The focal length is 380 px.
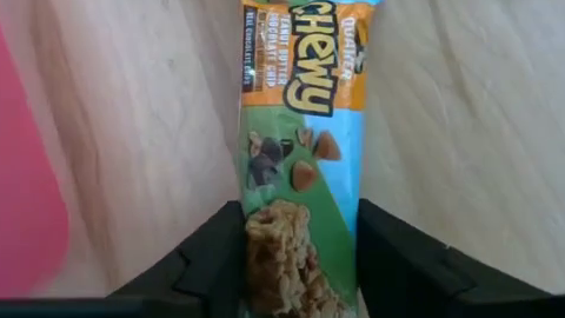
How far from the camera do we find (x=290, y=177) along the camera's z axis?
91mm

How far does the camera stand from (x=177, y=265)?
0.067 metres

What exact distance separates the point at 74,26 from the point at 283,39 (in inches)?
2.19

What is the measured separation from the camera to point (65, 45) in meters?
0.096

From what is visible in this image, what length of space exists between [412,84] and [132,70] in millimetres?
72

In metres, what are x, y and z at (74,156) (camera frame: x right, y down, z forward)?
(-0.055, -0.001, 0.096)

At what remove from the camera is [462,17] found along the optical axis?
98 mm

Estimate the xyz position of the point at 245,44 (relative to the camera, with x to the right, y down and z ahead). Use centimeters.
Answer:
(-0.9, -2.8, 9.3)

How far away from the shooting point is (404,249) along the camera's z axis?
0.251 ft

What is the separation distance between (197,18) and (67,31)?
0.113 feet

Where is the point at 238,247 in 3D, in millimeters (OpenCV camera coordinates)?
(-10, 20, 88)

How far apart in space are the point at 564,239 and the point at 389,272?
5.0cm

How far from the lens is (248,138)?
3.61 inches

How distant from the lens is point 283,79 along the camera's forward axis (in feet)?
0.298

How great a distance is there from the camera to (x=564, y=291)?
9.9 cm

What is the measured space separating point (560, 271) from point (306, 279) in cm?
6.3

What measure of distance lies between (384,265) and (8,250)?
97 millimetres

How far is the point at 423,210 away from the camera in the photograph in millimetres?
98
